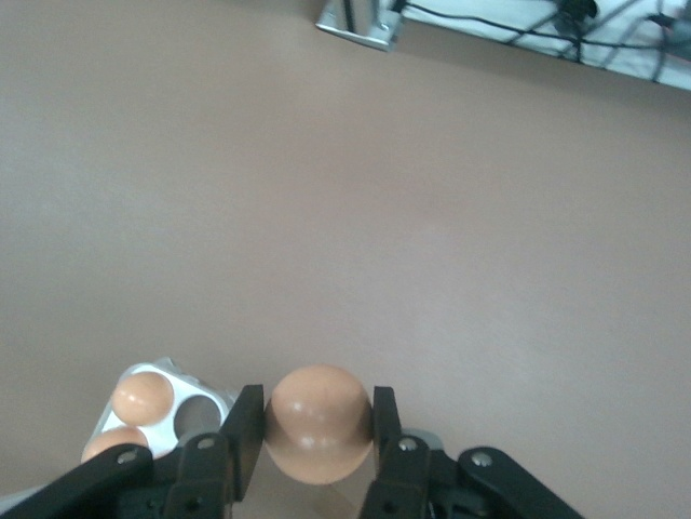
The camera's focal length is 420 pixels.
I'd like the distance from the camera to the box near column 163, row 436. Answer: Its depth is about 32.8 cm.
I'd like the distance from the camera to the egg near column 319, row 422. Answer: Its depth is about 14.7 cm.
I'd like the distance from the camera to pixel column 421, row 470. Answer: Its depth is about 10.5 cm.
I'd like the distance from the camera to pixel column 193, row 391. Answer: Its depth is about 34.1 cm.
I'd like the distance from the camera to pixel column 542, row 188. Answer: Its depth is about 38.0 cm.
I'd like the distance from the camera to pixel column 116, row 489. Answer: Its depth is about 9.7 cm.
